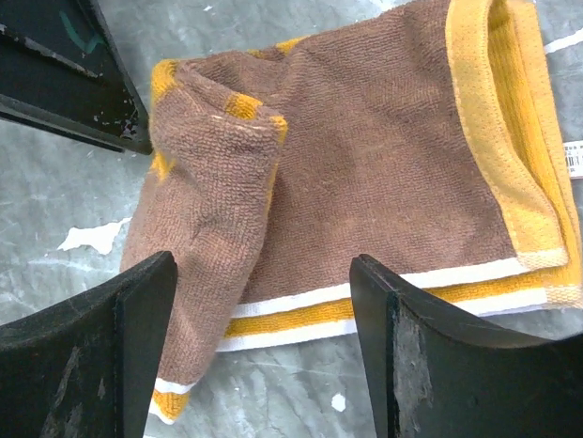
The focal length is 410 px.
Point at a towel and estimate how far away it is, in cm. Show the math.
Position in the image: (360, 139)
Opposite edges: (125, 252), (561, 147)
Span in pixels = √((561 - 125)² + (252 - 147)²) = 448 px
True span ≈ 18.2 cm
Depth = focal length × true span / span in pixels = 410 × 18.2 / 448 = 16.7 cm
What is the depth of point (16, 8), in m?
0.137
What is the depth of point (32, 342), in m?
0.068
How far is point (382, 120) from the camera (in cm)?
17.5
